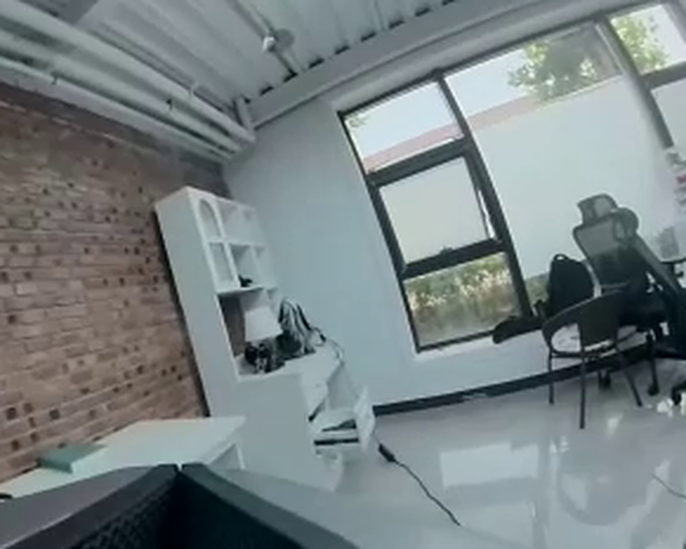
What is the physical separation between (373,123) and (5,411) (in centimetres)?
301.8

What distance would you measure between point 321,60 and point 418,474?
2.772 m

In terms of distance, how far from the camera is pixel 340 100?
2.736 m

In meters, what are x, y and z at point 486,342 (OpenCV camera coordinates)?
(1.052, 0.473, 2.708)

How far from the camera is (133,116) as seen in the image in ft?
5.586

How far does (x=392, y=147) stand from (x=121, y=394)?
2.584m

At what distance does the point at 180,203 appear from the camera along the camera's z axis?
1746mm

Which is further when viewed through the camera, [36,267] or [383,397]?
[383,397]

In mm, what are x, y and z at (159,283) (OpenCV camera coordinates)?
(-961, 47, 1725)

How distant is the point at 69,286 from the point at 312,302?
1852mm

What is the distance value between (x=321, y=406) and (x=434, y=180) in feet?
6.230

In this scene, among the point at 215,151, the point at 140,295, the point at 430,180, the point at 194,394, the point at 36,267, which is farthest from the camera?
the point at 430,180

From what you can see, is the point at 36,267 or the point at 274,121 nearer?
the point at 36,267

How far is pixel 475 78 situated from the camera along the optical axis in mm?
2763

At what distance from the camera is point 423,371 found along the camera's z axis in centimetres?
268.0

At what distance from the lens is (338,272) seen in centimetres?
275.4

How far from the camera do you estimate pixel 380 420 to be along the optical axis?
8.479 feet

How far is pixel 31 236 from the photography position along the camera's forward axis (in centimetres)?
101.5

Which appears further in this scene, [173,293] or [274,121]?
[274,121]

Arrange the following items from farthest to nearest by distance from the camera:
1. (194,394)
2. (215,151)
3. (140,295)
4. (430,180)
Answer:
(430,180)
(215,151)
(194,394)
(140,295)

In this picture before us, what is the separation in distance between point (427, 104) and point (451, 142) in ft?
1.132

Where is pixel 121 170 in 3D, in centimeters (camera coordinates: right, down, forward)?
(-115.0, -59.5, 163.5)

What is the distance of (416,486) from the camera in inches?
66.38
